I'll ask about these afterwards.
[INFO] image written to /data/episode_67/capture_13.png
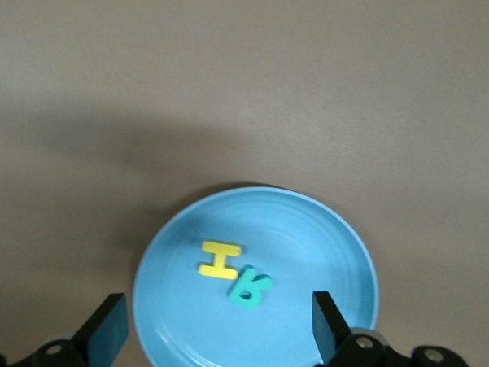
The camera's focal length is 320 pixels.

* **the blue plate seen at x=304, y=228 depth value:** 0.26 m
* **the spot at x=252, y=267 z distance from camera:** 0.27 m
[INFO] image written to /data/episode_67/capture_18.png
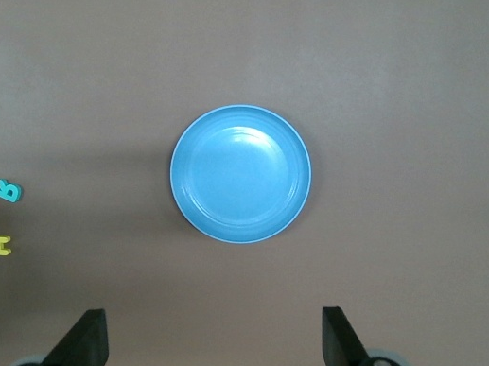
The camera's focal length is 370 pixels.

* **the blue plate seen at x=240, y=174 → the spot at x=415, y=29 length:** 0.32 m
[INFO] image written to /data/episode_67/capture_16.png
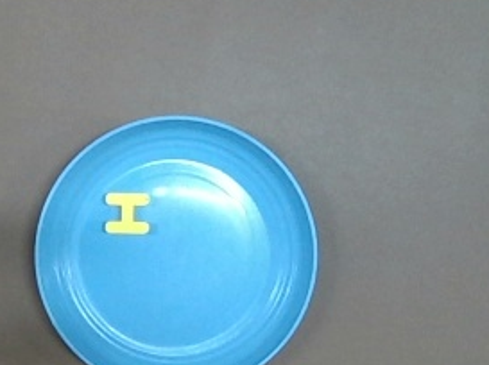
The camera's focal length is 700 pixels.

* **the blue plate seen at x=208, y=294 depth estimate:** 0.50 m
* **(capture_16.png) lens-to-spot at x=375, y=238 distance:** 0.52 m
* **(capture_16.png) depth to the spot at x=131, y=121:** 0.50 m
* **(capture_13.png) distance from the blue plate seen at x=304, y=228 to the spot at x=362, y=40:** 0.16 m
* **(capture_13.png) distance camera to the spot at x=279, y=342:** 0.28 m
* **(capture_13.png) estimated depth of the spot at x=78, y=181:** 0.26 m
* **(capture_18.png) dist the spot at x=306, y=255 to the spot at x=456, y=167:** 0.25 m
